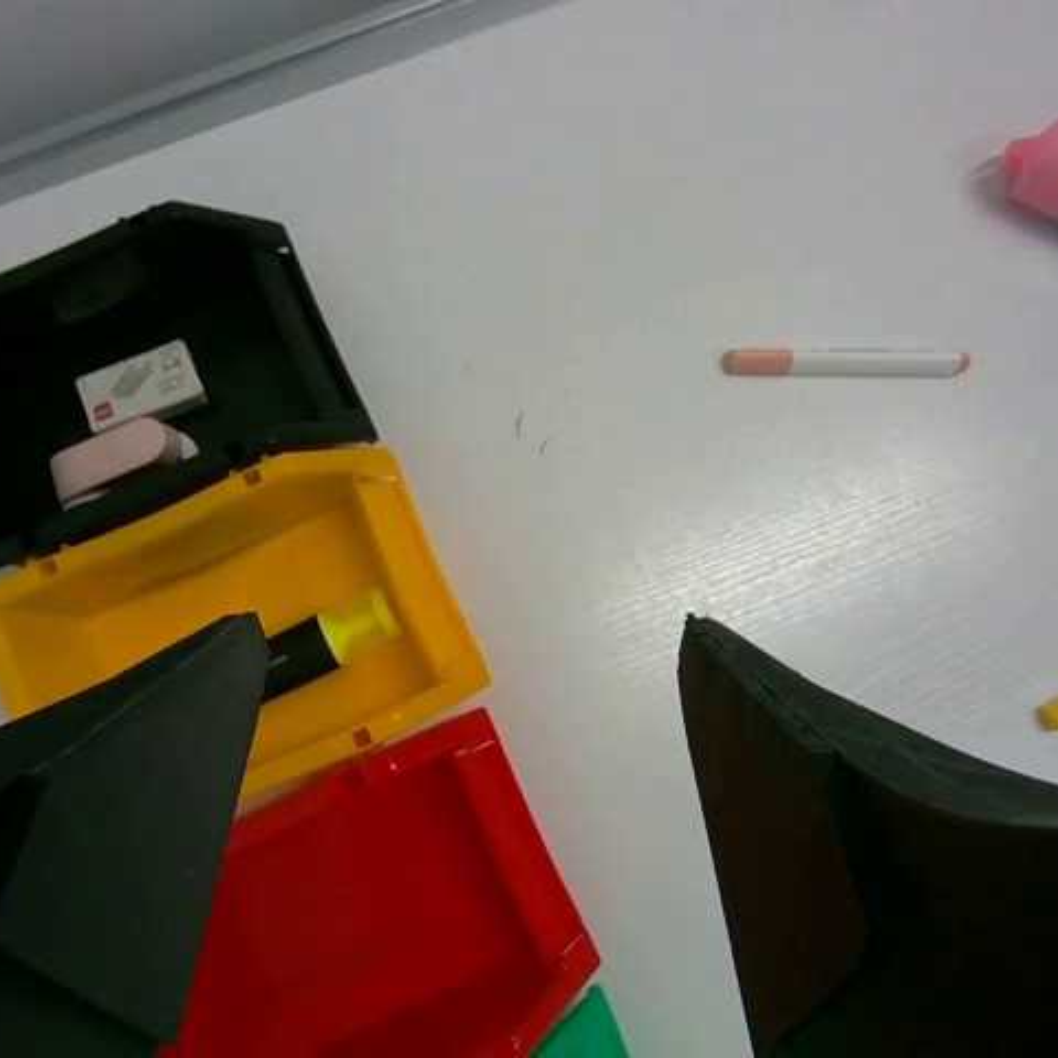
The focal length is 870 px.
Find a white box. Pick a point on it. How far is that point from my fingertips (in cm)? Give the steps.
Where the fingertips would meet: pixel (462, 637), depth ≈ 14.9 cm
White box: pixel (157, 384), depth ≈ 41.5 cm
Ahead = object depth - fingertip depth = 41.5 - 14.9 = 26.6 cm
Right of the fingertips ≈ -15.9 cm
Down from the fingertips ≈ -8.9 cm
Straight-line distance = √(ahead² + right² + down²) = √(26.6² + (-15.9)² + (-8.9)²) = 32.2 cm
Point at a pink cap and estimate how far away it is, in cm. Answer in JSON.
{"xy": [1054, 166], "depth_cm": 42.7}
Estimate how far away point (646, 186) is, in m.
0.457
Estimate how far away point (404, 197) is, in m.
0.454
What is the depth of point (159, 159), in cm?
45.8
